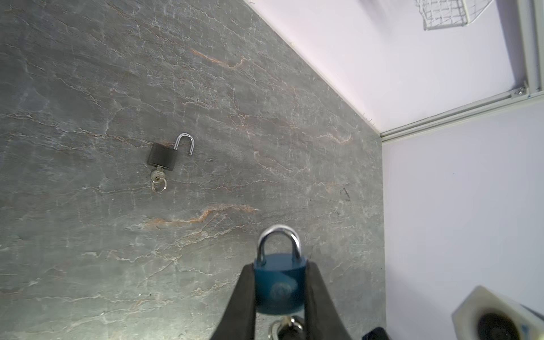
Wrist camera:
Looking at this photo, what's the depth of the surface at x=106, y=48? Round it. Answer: 0.25 m
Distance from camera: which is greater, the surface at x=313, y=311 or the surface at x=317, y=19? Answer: The surface at x=317, y=19
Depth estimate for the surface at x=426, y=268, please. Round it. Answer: 0.56 m
